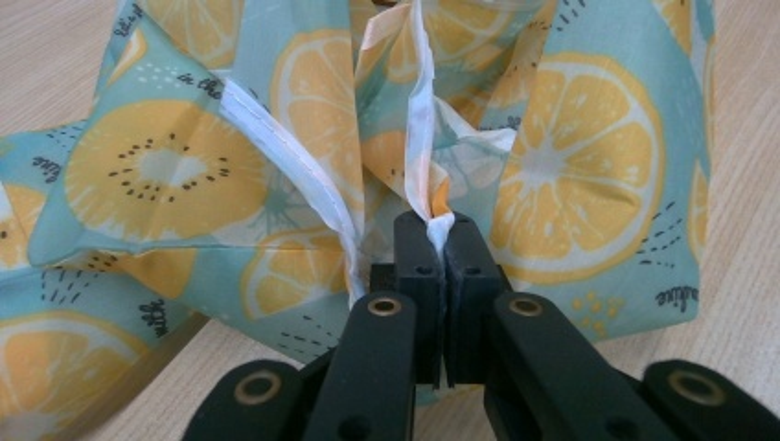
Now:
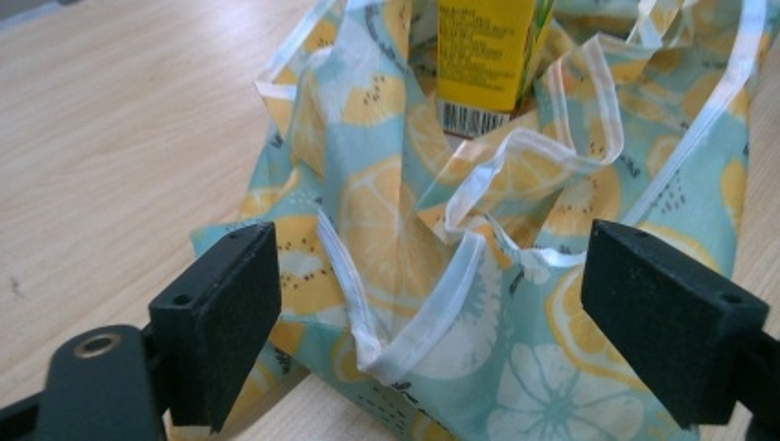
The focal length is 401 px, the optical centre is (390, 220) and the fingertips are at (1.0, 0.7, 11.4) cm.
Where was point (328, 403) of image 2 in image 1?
[226, 363]
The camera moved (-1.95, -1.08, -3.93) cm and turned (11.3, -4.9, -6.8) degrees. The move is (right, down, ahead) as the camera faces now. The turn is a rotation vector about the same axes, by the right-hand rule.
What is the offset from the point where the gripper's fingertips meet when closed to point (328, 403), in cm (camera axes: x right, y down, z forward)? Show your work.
Match in image 1: (226, 363)
Lens distortion: small
Without the rotation = (226, 363) rotated by (-11.3, 4.9, 6.8) degrees = (231, 433)
Disparity in x = 231 - 328 = -97 px
Pixels from centre = 231 - 390 = -159 px
Depth = (focal length × move right - pixels from centre × move ahead) / disparity = (401 × (-1.95) - (-159) × (-3.93)) / (-97) = (-781.95 - 624.87) / (-97) = -1406.82 / (-97) = 14.5 cm
Right of the camera = (x - centre x) × depth / focal length = (328 - 390) × 14.5 / 401 = -2.2 cm
Down from the camera = (y - centre y) × depth / focal length = (403 - 220) × 14.5 / 401 = 6.6 cm
From the fingertips = (right, down, depth) - fingertips = (-2.2, 6.6, 14.5) - (1.0, 0.7, 11.4) = (-3.2, 5.9, 3.1) cm
Is that point where the fingertips would close? no
